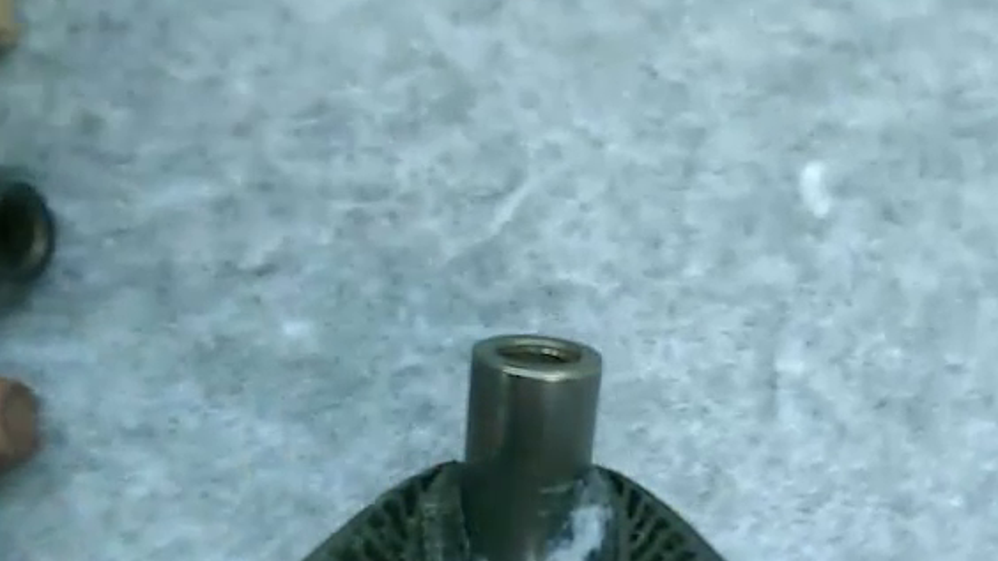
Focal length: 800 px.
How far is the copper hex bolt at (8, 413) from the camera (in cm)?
13.5
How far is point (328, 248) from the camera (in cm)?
14.3
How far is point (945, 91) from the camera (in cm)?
13.6
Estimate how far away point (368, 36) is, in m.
0.14
